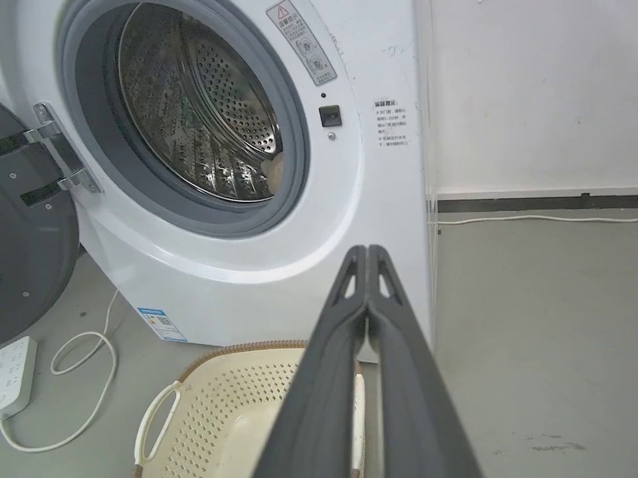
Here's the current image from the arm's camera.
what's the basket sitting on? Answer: a plain grey floor
Kindly provide the distance between the white washing machine at pixel (254,265) and the white power strip at pixel (5,378). Answer: 29.5 inches.
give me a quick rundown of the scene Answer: A white front-loading washing machine stands with its door open and its metal drum visible. A cream basket with holes sits on the floor in front of it, partly behind the dark gripper fingers. A white power strip with a cord lies at the left, and there's a white wall behind.
which is deeper the white washing machine at pixel (254,265) or the white power strip at pixel (5,378) Answer: The white power strip.
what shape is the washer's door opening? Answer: It's round.
